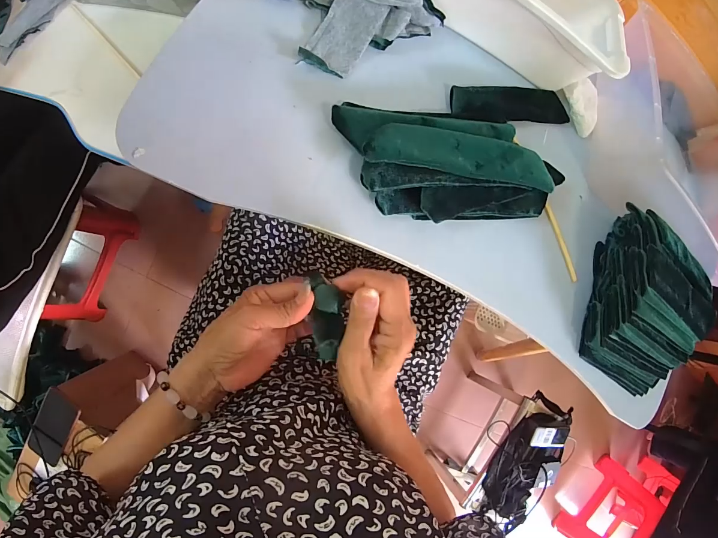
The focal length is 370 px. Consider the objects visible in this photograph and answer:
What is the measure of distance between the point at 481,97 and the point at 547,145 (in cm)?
10.4

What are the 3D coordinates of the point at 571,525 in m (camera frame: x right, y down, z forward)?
(0.960, 1.012, 1.077)

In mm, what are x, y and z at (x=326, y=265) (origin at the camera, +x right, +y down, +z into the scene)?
(-53, -6, 600)

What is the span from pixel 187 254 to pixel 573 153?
0.897 metres

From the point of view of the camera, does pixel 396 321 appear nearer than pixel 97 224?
Yes

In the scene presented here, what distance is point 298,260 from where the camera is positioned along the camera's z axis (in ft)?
1.841

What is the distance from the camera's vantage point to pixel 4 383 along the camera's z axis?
18.13 inches

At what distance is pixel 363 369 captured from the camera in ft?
0.948

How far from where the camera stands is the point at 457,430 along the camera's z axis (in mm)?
1107

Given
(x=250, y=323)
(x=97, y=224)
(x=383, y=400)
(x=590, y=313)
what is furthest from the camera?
(x=97, y=224)

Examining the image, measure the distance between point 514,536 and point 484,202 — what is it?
58.79 inches

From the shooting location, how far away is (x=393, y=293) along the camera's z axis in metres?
0.289

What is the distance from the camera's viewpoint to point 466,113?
337mm

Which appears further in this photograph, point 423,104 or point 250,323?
point 423,104

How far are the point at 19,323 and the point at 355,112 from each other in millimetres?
691

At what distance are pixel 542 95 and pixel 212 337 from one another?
43.5cm

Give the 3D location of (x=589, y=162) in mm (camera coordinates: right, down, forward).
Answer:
(299, -138, 391)

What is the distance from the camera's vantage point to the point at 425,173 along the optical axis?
0.303m

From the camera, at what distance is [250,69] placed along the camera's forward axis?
300 millimetres

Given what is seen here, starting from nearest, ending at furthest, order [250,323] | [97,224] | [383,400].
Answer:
[250,323], [383,400], [97,224]

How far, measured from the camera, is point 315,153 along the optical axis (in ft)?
1.032

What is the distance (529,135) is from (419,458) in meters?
0.372

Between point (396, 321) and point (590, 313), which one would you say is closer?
point (396, 321)
